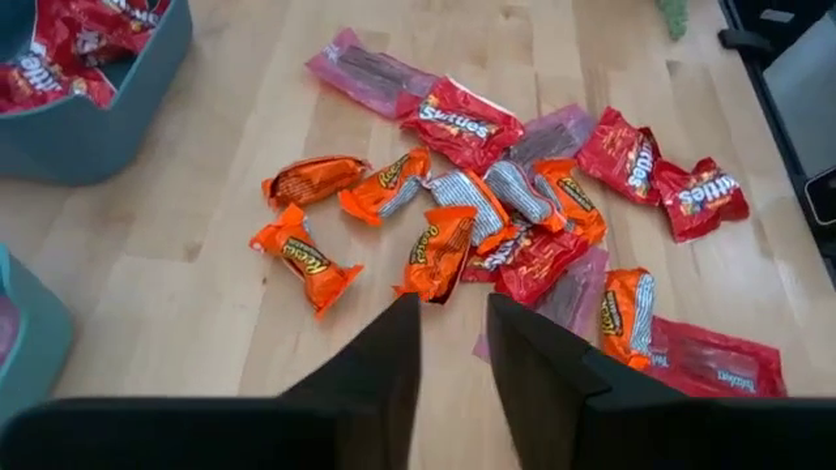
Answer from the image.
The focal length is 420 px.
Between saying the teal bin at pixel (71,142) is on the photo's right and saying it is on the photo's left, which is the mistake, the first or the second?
the first

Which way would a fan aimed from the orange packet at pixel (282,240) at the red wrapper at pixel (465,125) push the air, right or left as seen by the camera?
right

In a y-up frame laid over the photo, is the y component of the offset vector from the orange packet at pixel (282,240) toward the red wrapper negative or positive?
positive

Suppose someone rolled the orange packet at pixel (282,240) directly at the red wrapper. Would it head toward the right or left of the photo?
right

